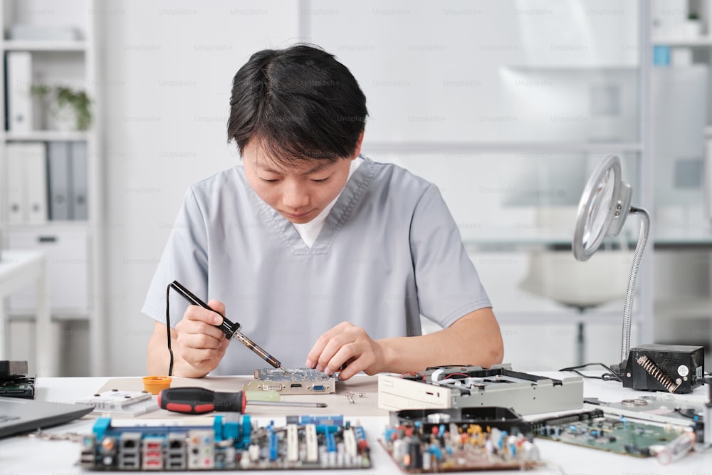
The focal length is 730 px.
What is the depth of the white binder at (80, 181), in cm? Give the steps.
Edges: (78, 142), (81, 220)
Physical span ≈ 37.2 cm
Span in pixels = √((81 − 78)² + (220 − 142)²) = 78 px
Distance = focal length × physical span / span in pixels = 730 × 37.2 / 78 = 348.2 cm
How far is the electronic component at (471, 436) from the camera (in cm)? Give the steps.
Edges: (381, 443), (533, 437)
Physical span ≈ 17.6 cm
Span in pixels = √((533 − 381)² + (443 − 437)²) = 152 px
Distance = focal length × physical span / span in pixels = 730 × 17.6 / 152 = 84.5 cm
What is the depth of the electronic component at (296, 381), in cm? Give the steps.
Edges: (243, 387), (335, 387)
Physical span ≈ 15.5 cm
Span in pixels = 335 − 243 = 92 px
Distance = focal length × physical span / span in pixels = 730 × 15.5 / 92 = 123.0 cm
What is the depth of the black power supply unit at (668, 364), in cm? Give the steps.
Edges: (620, 371), (705, 375)
Physical span ≈ 14.2 cm
Span in pixels = √((705 − 620)² + (375 − 371)²) = 85 px
Distance = focal length × physical span / span in pixels = 730 × 14.2 / 85 = 122.0 cm
